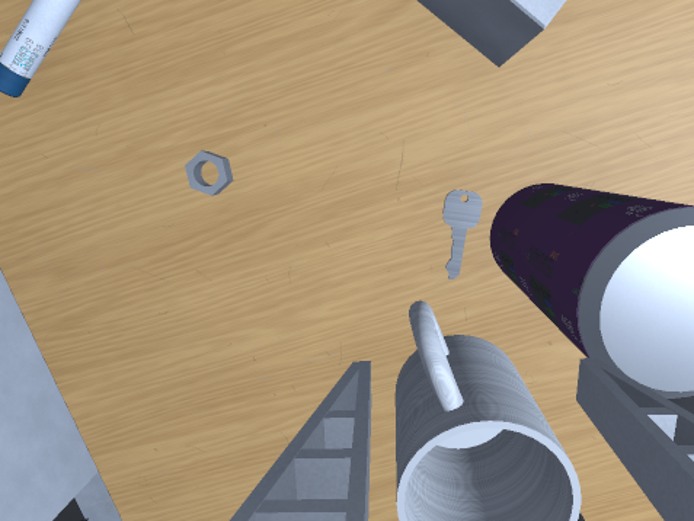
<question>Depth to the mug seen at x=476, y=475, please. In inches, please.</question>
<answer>10.0 inches</answer>
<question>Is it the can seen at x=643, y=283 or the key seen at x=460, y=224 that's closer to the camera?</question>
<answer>the can</answer>
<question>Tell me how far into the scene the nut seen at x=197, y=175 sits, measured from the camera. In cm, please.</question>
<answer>25.9 centimetres</answer>
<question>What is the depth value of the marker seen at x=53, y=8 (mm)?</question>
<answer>242 millimetres</answer>
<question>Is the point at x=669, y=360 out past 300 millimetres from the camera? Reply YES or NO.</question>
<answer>NO</answer>
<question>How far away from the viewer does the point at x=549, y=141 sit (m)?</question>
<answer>0.246 metres</answer>
